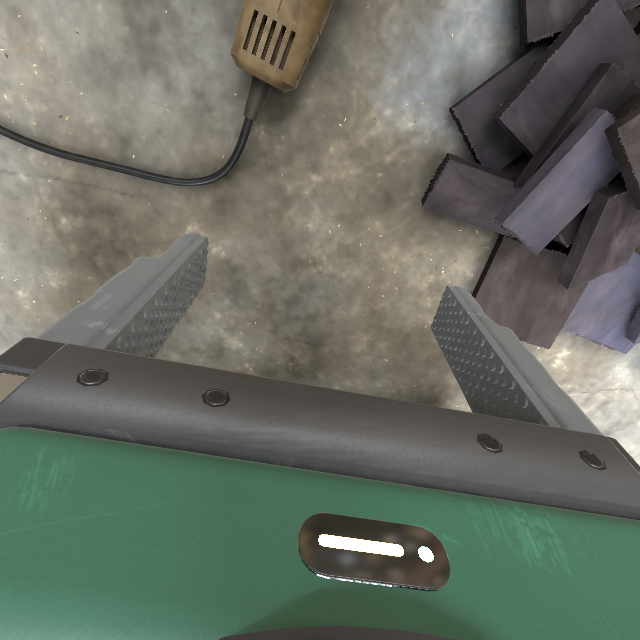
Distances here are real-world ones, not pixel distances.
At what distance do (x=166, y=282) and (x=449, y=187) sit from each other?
306 mm

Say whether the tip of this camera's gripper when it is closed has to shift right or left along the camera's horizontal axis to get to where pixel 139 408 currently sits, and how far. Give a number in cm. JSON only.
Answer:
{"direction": "left", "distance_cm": 3.1}

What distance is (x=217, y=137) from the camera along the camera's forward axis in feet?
1.19

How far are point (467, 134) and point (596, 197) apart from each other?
0.12 metres

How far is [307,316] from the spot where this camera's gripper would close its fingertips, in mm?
264

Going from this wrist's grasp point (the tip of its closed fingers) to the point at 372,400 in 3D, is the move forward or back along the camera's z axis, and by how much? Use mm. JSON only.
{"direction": "back", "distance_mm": 108}

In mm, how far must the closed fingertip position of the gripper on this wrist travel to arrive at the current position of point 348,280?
245

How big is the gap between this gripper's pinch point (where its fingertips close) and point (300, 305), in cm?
25.8

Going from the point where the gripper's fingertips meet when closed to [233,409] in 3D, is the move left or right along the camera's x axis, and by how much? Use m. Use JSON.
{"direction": "left", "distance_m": 0.017}

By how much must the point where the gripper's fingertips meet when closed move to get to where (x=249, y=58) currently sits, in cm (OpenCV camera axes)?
(-5.4, -17.3, 10.0)

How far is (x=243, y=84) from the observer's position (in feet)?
1.12

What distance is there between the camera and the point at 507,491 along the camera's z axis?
63mm

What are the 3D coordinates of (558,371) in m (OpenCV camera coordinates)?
(0.292, 0.063, 0.481)

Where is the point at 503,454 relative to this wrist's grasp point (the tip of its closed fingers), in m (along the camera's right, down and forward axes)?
(0.030, 0.041, -0.114)

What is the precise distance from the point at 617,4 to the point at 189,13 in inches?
12.66

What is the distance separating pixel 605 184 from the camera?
12.25 inches

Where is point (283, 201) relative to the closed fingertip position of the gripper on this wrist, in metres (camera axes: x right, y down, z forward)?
(-0.039, -0.101, 0.204)

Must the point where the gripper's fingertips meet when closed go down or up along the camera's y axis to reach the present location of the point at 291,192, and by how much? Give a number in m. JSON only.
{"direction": "up", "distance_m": 0.108}

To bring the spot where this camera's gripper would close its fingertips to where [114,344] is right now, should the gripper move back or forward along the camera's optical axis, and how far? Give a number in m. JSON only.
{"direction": "back", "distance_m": 0.089}

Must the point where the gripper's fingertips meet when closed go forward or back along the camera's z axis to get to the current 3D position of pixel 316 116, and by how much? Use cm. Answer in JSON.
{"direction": "forward", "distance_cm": 16.9}
